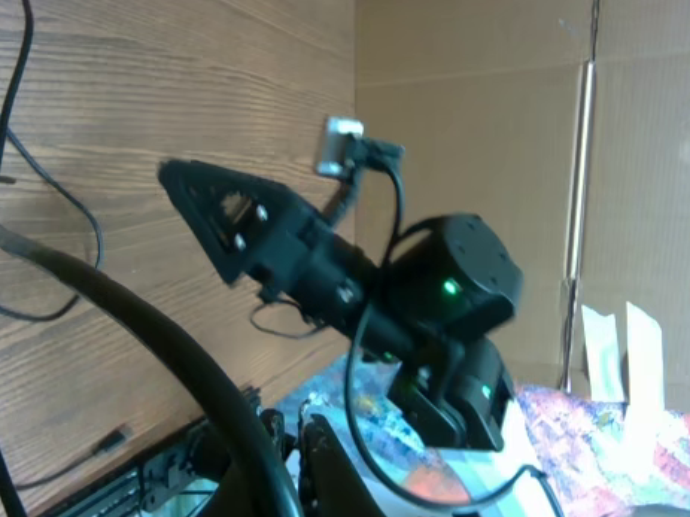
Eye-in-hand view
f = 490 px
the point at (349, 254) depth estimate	13 in
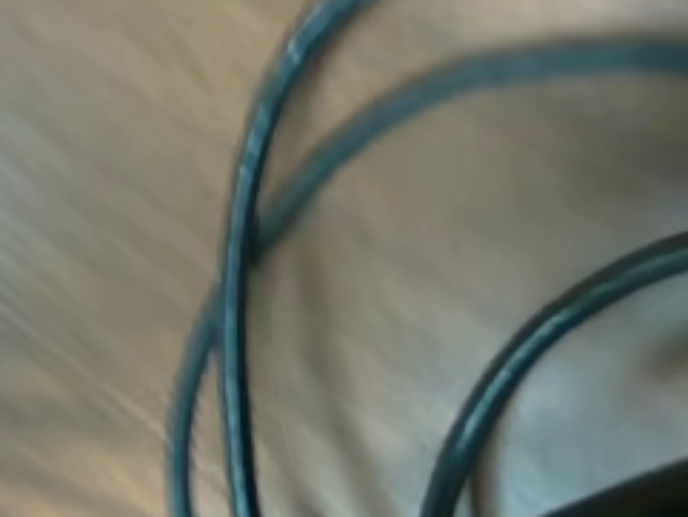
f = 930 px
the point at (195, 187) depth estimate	6 in
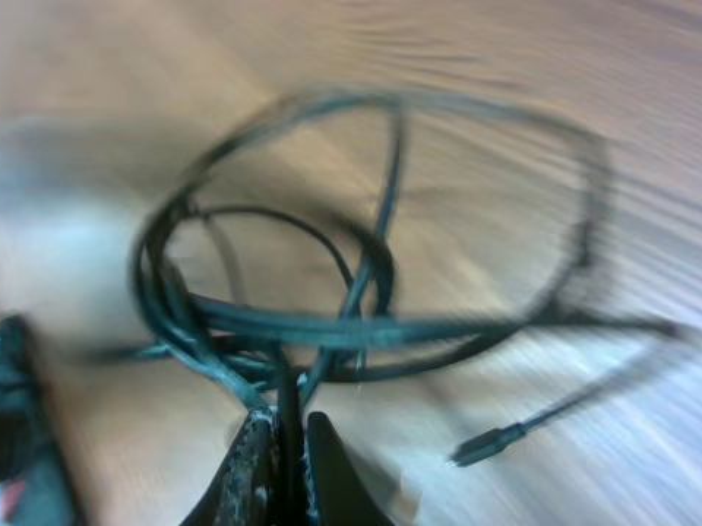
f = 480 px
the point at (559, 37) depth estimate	14 in
